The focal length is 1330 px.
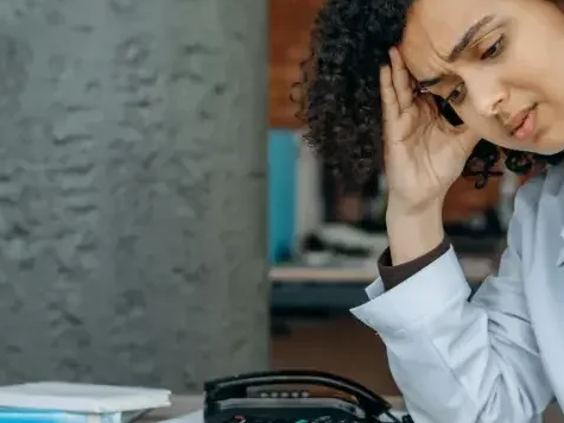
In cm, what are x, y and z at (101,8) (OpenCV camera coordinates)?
(-24, -27, 179)

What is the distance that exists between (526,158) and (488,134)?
0.71 ft

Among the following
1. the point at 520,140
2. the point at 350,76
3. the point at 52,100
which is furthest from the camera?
the point at 52,100

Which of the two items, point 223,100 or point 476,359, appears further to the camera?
point 223,100

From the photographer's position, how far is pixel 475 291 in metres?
1.49

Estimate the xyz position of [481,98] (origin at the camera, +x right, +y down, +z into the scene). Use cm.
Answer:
(18, -10, 122)

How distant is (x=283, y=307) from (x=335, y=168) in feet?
7.65

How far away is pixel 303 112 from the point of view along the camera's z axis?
61.5 inches

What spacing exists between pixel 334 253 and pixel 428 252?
2.97 metres

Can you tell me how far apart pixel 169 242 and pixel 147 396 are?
40cm

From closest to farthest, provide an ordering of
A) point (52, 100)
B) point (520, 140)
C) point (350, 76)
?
point (520, 140) < point (350, 76) < point (52, 100)

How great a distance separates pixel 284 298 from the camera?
385 centimetres

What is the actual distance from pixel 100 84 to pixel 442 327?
26.3 inches

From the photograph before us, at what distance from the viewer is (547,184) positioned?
1.43 metres

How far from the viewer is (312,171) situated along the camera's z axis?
4557 mm

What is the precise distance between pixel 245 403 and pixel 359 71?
39cm

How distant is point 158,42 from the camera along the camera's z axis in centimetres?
180

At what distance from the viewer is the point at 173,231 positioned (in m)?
1.83

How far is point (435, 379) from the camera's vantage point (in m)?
1.34

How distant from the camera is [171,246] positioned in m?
1.83

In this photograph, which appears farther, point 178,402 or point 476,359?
point 178,402

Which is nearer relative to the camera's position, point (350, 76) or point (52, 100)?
point (350, 76)

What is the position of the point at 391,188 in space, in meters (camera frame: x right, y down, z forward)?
(0.12, -0.03, 1.43)
